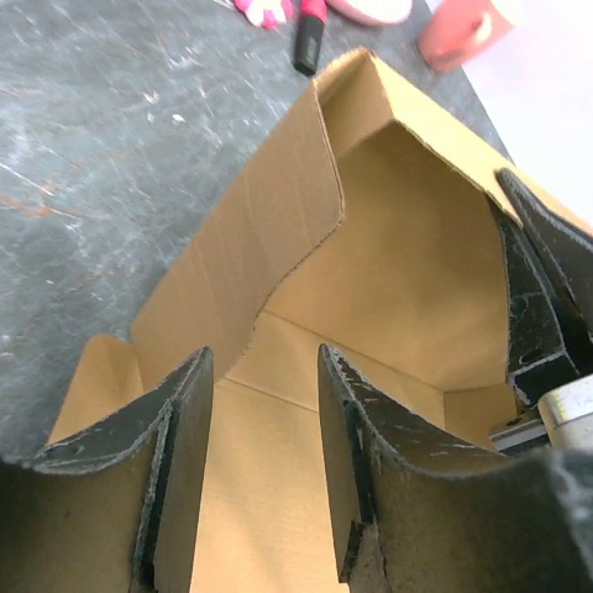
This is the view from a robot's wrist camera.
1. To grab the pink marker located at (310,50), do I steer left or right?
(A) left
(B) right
(B) right
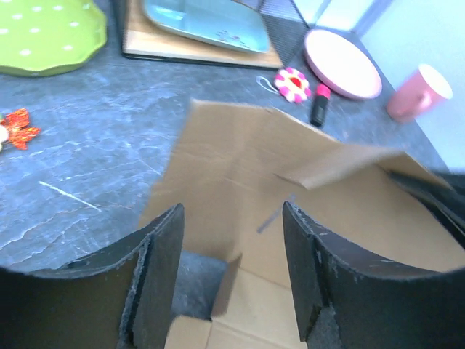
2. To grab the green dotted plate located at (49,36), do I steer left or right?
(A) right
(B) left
(B) left
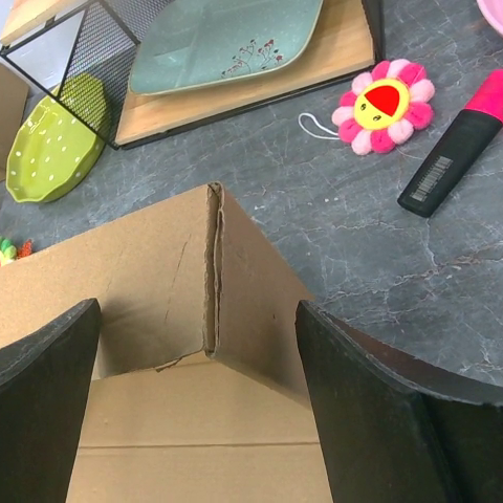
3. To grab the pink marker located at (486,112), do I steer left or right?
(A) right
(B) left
(A) right
